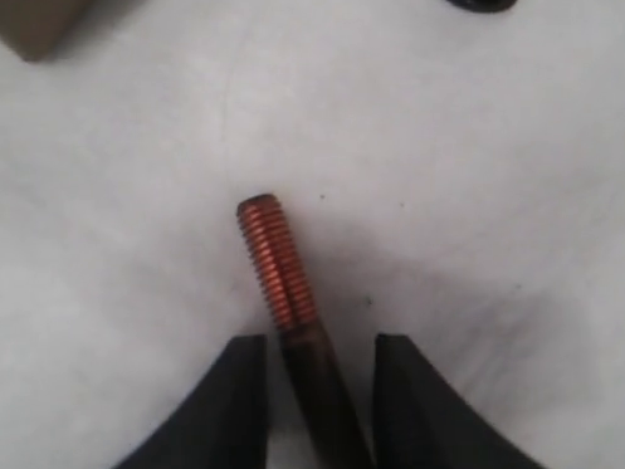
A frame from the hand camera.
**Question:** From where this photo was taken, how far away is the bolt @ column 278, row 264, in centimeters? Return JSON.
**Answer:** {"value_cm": 12}

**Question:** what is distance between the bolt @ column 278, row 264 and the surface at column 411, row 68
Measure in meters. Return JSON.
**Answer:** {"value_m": 0.05}

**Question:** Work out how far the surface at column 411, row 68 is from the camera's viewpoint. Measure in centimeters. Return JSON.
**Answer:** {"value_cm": 13}

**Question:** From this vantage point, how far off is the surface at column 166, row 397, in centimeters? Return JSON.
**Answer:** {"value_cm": 13}

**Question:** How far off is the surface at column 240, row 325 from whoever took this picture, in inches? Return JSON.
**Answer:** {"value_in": 5}

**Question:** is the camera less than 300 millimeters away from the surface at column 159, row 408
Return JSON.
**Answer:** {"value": true}

